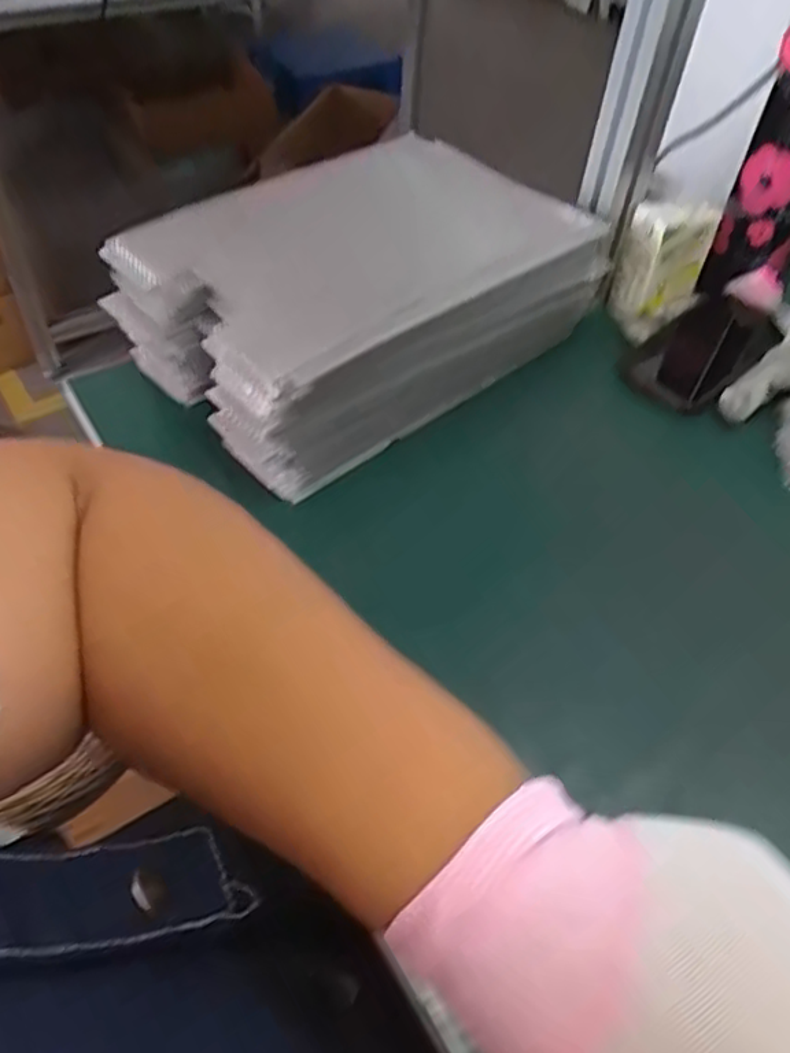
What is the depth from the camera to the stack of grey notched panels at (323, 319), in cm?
67.1
